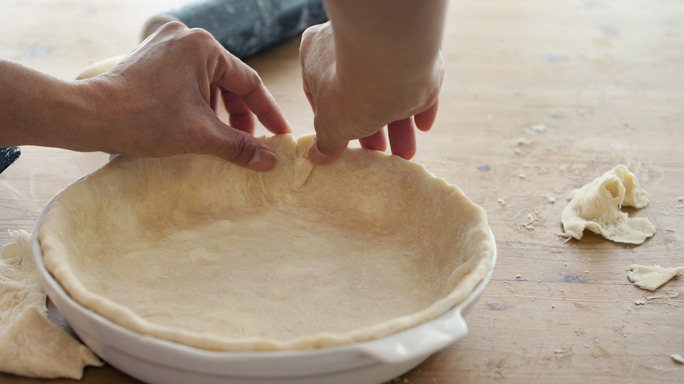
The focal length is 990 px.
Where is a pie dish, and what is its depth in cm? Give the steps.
Position in the image: (266, 263)
Edges: (38, 263), (490, 263)
Size in pixels = 490 - 38 = 452 px
Real size: about 27.0 cm
Distance = focal length * real size / size in pixels = 990 * 27.0 / 452 = 59.1 cm
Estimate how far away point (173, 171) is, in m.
0.65
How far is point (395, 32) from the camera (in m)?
0.47
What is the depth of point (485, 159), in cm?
76.1
